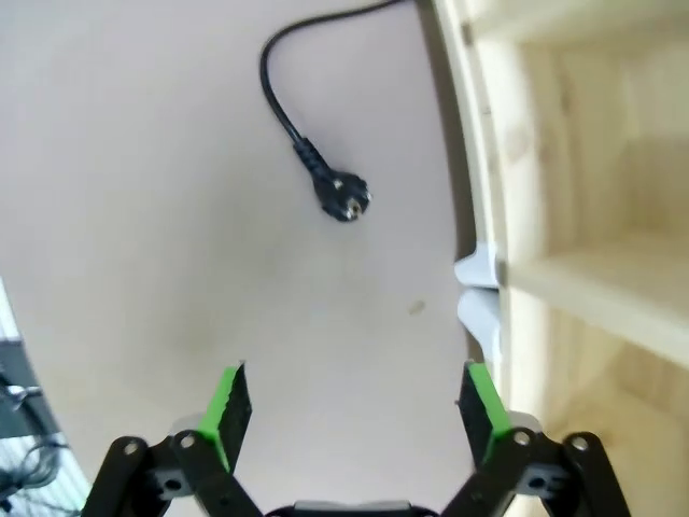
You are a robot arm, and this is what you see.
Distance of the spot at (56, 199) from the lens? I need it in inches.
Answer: 9.6
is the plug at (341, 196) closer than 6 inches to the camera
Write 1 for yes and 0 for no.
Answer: 0
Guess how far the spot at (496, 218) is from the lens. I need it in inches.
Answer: 11.0
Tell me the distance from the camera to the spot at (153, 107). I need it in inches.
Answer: 10.0
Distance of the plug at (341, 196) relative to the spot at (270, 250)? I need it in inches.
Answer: 2.8
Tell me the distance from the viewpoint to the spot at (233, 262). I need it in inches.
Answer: 11.5
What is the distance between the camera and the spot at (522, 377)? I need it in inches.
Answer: 12.1
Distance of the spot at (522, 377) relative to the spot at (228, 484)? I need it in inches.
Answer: 11.7
